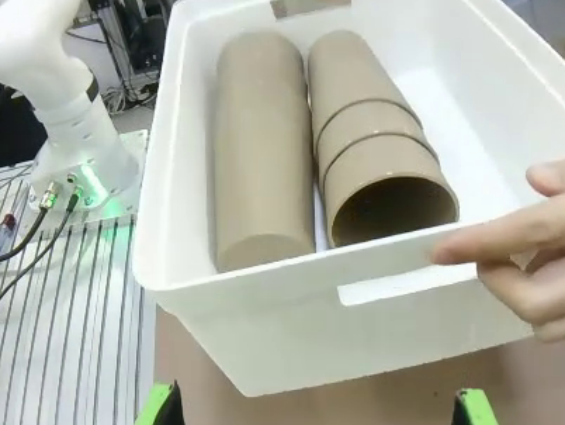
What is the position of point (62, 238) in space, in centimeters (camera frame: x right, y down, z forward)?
(-39.2, 4.4, 84.4)

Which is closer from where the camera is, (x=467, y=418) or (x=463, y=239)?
(x=467, y=418)

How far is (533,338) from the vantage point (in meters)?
0.462

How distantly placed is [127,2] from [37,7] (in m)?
2.022

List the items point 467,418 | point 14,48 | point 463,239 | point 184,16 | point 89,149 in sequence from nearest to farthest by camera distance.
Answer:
point 467,418 → point 463,239 → point 184,16 → point 14,48 → point 89,149

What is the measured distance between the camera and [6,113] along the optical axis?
201.4 cm

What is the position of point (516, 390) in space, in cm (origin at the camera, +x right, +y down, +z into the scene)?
(22.6, 16.9, 43.0)

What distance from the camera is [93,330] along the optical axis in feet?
2.325

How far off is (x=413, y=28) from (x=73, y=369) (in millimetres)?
628

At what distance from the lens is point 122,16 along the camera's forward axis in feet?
7.727

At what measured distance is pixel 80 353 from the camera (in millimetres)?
681

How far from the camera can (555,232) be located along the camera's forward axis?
163mm

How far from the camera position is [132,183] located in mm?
893

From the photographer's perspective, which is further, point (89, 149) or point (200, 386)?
point (89, 149)

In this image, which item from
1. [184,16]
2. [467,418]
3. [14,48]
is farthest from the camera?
[14,48]

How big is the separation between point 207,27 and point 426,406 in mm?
415

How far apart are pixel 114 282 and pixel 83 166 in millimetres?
212

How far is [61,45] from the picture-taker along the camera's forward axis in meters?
0.678

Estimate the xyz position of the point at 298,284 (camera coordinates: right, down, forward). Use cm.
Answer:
(0.7, 3.2, 22.3)

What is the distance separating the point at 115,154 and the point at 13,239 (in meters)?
0.252

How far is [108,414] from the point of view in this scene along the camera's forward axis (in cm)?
61.4

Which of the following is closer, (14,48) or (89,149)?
(14,48)

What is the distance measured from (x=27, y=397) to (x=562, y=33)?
3.012m
